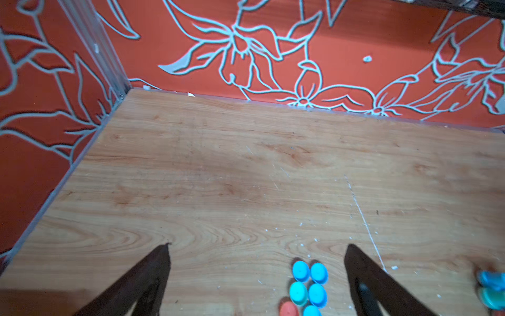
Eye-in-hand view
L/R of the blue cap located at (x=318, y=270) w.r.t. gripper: right
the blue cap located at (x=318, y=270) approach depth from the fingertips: 109 mm
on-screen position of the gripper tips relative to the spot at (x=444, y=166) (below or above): below
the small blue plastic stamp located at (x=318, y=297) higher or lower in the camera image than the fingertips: lower
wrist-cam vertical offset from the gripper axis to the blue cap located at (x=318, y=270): down by 191 mm
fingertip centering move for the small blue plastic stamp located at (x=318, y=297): right by 93 mm / down by 206 mm
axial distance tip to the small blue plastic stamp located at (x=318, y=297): 80 mm
